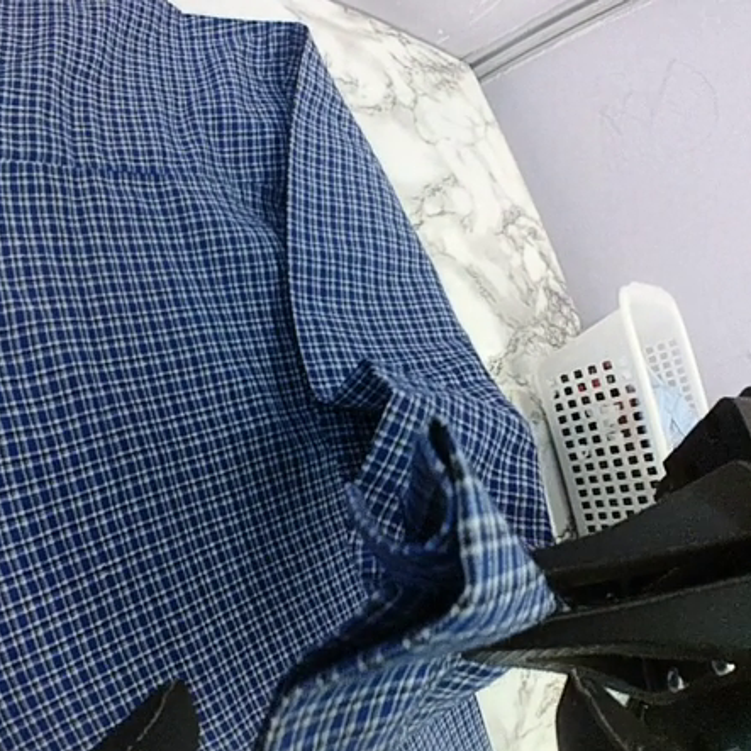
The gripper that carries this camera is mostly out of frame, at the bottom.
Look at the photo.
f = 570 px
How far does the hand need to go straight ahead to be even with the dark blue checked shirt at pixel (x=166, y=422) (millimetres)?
Approximately 132 millimetres.
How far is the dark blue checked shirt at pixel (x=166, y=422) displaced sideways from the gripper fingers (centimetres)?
From here, 8.2 centimetres to the left.
